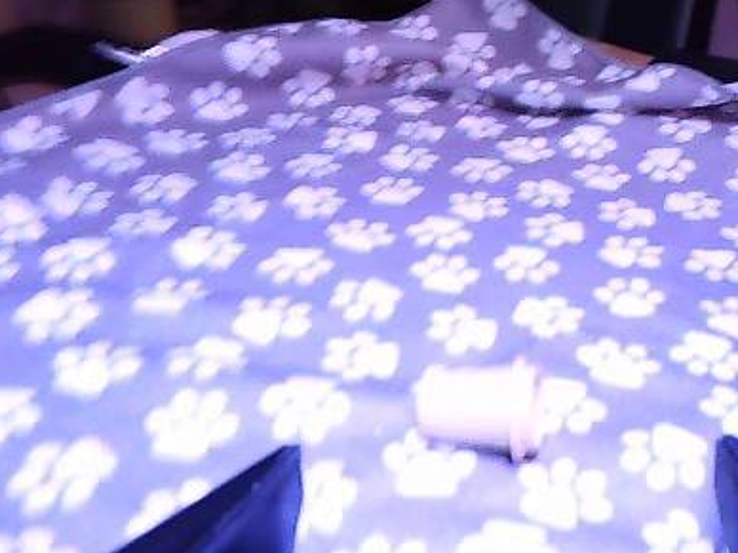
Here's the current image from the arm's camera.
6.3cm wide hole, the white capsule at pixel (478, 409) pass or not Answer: Yes
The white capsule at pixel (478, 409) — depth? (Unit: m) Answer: Approximately 0.315m.
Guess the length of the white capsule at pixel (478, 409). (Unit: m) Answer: I'd guess 0.046m.
